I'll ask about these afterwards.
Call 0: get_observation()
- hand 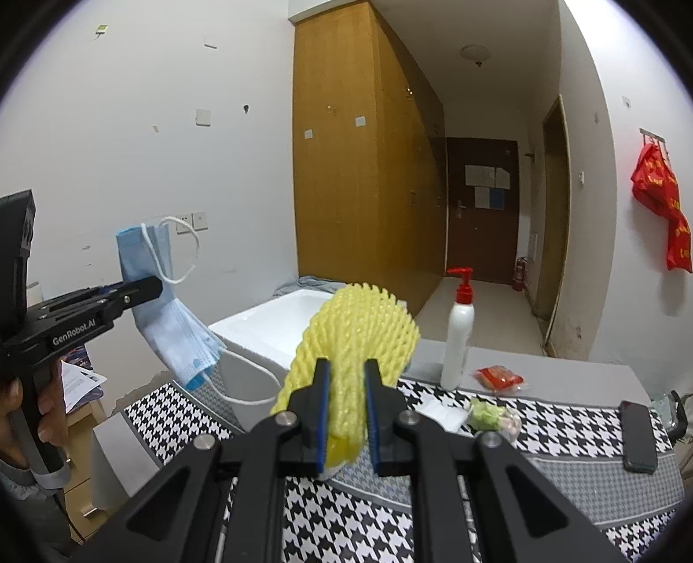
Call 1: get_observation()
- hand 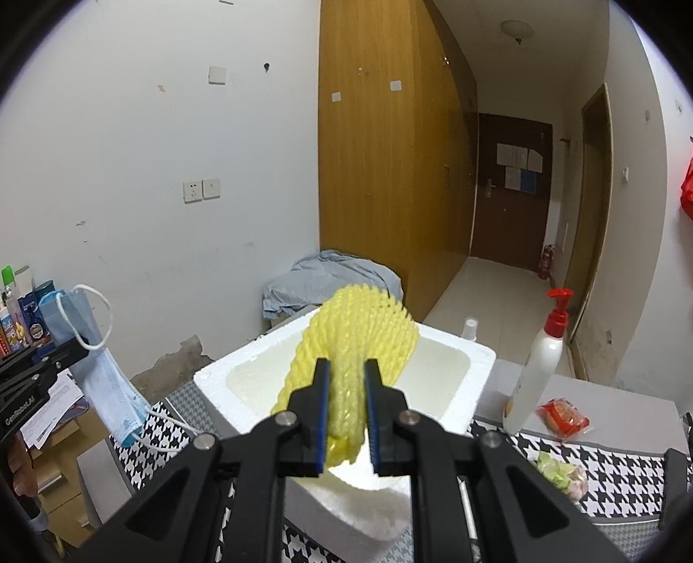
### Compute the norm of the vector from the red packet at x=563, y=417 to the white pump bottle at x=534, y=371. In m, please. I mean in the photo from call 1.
approx 0.13 meters

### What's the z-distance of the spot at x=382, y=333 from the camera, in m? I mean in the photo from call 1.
Its depth is about 0.14 meters.

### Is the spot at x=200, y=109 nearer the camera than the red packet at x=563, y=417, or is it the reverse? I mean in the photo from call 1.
Looks like the red packet at x=563, y=417.

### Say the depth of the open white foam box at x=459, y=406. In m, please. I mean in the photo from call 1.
Roughly 0.15 meters.

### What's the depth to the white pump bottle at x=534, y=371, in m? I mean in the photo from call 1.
Depth: 0.24 meters.

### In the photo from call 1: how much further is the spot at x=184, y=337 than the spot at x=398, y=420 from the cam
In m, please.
The gap is 0.94 meters.

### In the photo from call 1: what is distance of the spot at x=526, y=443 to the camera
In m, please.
0.25 meters from the camera.

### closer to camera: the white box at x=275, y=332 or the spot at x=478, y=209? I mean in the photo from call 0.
Looks like the white box at x=275, y=332.

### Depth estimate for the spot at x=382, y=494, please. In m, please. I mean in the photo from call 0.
It's about 0.23 meters away.

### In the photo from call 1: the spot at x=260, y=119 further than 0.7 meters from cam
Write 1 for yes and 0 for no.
1

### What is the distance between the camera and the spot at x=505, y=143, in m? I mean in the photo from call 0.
Roughly 2.87 meters from the viewpoint.

